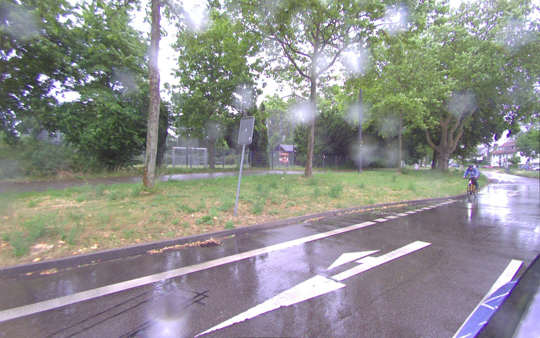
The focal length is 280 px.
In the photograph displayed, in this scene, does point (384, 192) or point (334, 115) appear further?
point (334, 115)

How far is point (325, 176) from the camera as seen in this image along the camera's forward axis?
53.5ft

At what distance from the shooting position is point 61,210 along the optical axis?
6152 mm

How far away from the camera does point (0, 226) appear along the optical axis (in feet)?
16.3

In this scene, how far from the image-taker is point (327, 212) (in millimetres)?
8618

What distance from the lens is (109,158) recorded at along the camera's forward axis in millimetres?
15019

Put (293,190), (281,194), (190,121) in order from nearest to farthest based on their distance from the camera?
1. (281,194)
2. (293,190)
3. (190,121)

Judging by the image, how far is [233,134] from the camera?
20373mm

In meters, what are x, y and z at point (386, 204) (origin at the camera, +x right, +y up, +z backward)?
(4.54, -1.40, -10.54)

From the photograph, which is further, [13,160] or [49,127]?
[49,127]

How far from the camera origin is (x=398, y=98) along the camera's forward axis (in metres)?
21.0

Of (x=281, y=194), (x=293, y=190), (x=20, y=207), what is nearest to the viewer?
(x=20, y=207)

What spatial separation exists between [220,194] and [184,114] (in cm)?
1193

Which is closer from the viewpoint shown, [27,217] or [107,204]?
[27,217]

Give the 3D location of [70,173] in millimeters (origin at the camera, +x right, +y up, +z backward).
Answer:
(-8838, -325, -12589)

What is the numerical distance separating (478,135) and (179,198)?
3656 cm

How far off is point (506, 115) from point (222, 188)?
116 ft

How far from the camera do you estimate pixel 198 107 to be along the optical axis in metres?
17.5

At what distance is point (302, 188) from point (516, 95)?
23.8 m

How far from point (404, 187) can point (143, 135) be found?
576 inches

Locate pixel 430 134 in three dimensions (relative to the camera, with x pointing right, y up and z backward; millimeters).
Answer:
(19743, 3643, -33638)

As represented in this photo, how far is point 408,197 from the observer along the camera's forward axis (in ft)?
38.6

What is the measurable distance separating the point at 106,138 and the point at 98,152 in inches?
37.7
